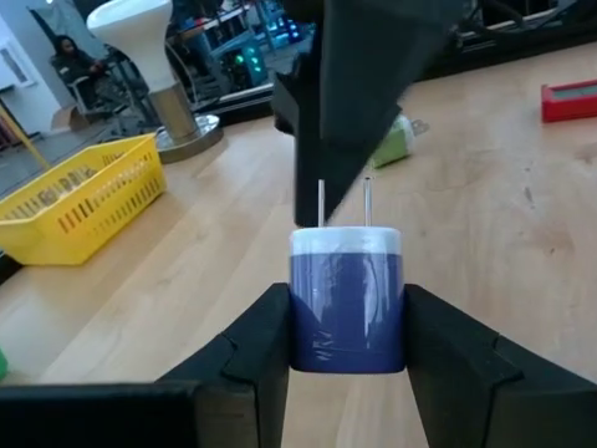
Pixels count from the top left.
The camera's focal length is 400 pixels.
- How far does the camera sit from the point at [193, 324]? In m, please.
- 0.231 m
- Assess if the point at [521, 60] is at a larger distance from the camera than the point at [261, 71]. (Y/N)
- N
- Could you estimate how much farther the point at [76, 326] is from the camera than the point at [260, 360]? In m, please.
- 0.203 m
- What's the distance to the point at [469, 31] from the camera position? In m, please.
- 0.443 m
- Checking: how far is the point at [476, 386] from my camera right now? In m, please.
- 0.064 m
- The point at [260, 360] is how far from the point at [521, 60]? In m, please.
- 0.450 m
